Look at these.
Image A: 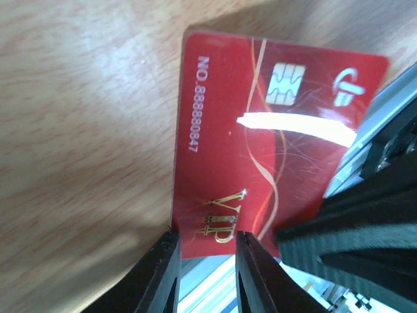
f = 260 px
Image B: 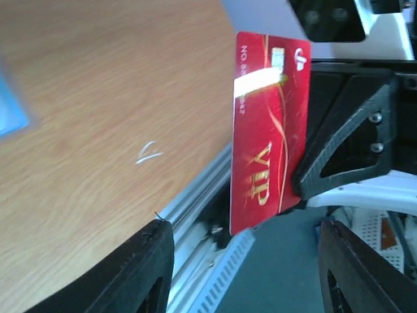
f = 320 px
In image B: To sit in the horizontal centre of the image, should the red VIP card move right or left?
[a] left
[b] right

a

